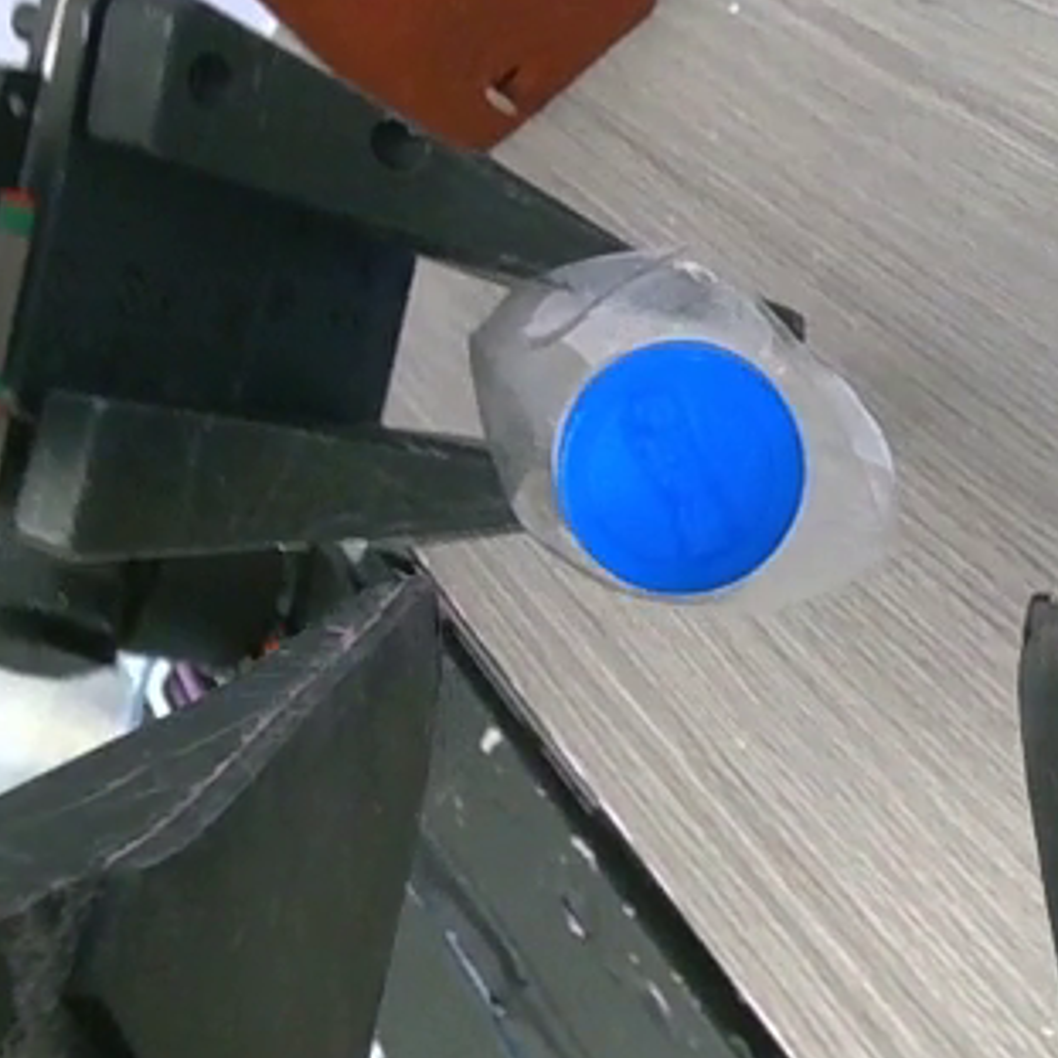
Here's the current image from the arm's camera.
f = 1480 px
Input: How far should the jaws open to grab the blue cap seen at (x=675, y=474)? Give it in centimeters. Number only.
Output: 2.9
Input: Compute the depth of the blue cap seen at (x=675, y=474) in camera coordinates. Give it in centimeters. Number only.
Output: 17.3
